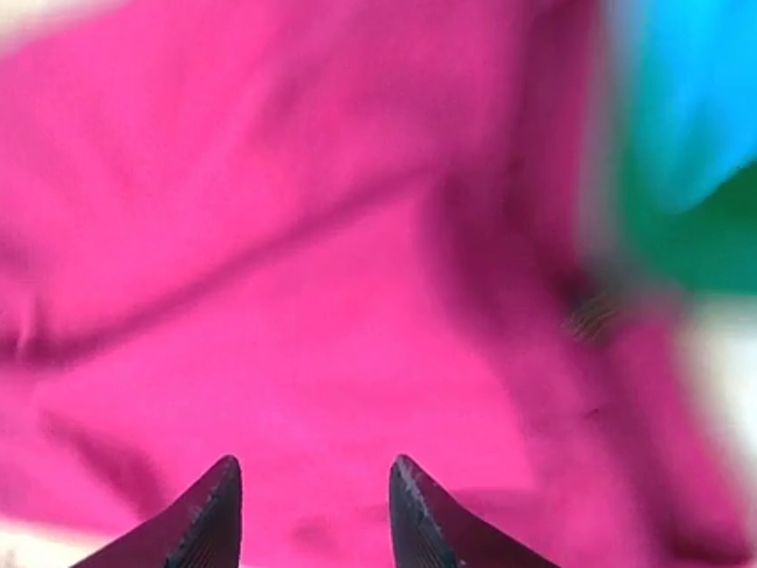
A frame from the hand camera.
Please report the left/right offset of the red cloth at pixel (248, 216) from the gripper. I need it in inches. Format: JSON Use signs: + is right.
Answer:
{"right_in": -0.8}
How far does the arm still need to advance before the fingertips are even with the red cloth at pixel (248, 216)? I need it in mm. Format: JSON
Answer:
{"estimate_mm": 90}
